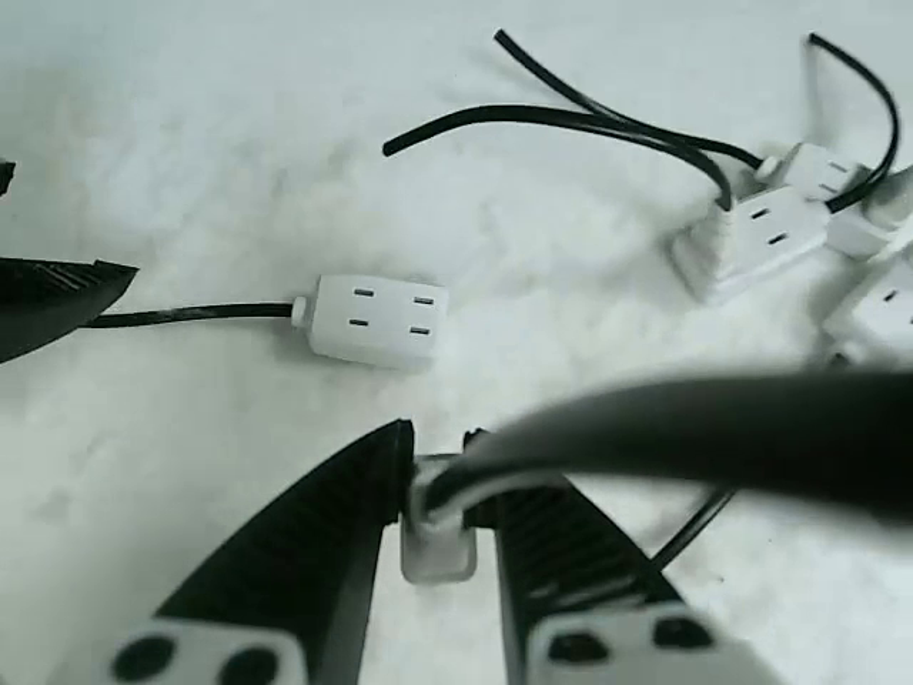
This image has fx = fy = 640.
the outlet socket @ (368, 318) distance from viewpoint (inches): 9
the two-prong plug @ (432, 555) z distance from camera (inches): 5
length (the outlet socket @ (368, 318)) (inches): 2
